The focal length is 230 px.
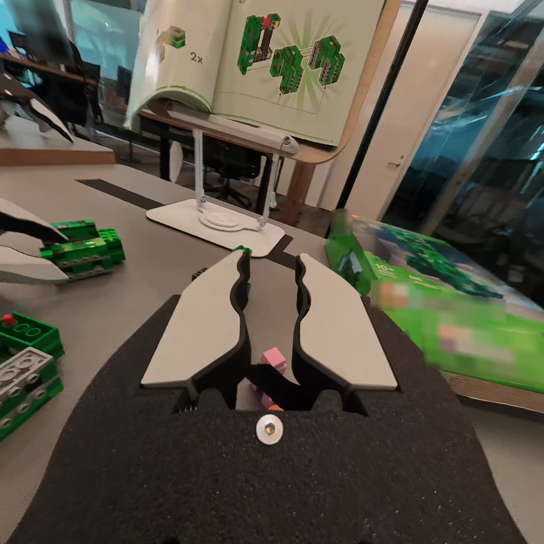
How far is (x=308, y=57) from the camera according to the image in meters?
0.299

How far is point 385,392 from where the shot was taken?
2.39 inches

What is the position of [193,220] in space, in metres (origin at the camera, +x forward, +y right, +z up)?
(0.413, -0.142, 0.092)

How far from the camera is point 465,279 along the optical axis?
284mm

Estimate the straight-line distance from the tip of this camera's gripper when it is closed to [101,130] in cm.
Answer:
611.0

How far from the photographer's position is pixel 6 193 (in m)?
0.340

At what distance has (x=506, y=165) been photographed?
2.915 meters

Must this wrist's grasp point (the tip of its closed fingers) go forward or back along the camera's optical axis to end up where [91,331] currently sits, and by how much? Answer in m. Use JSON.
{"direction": "forward", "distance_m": 0.044}

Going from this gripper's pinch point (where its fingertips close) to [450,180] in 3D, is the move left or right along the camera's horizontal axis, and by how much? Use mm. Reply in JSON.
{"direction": "right", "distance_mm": 2398}

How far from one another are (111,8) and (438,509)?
6.017 m

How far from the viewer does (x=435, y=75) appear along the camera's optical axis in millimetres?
2653

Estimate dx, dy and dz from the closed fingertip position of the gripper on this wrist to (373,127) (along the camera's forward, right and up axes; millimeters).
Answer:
(1038, 524, 741)

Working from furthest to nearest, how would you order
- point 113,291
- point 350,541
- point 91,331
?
1. point 113,291
2. point 91,331
3. point 350,541

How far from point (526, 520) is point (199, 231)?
438 mm

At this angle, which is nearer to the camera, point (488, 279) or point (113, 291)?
point (113, 291)

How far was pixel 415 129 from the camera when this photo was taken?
292.2 centimetres

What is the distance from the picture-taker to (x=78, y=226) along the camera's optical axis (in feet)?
0.813

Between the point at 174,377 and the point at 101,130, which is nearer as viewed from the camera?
the point at 174,377

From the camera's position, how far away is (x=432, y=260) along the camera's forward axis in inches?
12.29

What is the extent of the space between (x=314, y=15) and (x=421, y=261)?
13.56 inches

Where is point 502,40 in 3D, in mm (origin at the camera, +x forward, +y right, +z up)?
(2491, 2512, 2521)

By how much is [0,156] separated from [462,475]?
68.9 centimetres

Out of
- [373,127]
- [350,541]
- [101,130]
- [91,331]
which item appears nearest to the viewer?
[350,541]

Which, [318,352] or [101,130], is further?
[101,130]

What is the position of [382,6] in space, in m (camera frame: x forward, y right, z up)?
(0.274, 0.133, 0.318)

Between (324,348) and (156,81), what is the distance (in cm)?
36.7

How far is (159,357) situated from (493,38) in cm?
432.0
